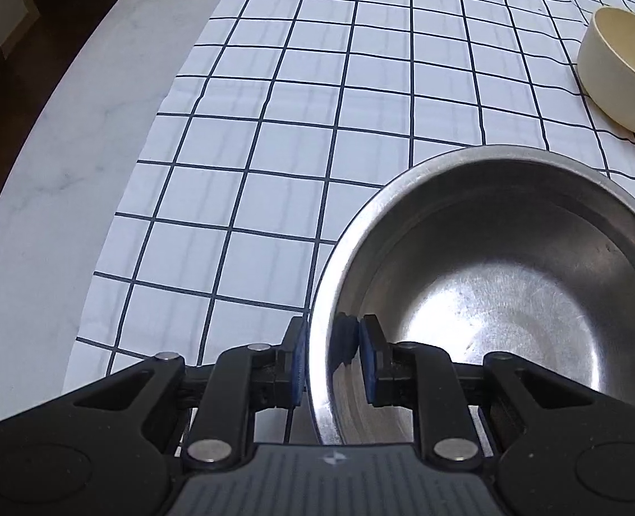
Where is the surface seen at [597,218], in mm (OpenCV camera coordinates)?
(136, -17, 171)

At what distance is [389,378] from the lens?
9.9 cm

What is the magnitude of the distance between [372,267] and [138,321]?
0.408ft

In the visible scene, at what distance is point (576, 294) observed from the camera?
0.183m

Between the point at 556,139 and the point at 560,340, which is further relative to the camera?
the point at 556,139

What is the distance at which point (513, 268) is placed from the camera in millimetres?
190

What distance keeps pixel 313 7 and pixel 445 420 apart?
33.5 cm

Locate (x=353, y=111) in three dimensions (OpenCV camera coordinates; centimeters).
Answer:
(2.3, -9.3, 25.6)

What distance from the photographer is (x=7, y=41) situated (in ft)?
4.510

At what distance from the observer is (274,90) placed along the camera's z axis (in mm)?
265

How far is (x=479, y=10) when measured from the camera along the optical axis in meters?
0.307

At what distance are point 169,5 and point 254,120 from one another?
181 millimetres

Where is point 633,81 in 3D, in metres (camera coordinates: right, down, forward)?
(0.216, -0.116, 0.207)

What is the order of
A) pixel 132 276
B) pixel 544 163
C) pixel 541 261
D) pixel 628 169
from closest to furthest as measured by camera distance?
1. pixel 544 163
2. pixel 541 261
3. pixel 132 276
4. pixel 628 169

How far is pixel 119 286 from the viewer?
0.695ft

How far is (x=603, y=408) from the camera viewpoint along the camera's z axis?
2.45 inches

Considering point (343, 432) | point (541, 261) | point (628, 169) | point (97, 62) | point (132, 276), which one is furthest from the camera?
point (97, 62)

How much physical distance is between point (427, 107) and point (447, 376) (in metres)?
0.216

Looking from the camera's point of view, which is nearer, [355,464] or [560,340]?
[355,464]

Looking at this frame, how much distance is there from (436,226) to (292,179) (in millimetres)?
92

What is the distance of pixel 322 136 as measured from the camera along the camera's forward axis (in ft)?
0.815

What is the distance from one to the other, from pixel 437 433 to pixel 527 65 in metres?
0.314

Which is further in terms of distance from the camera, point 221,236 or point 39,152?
point 39,152
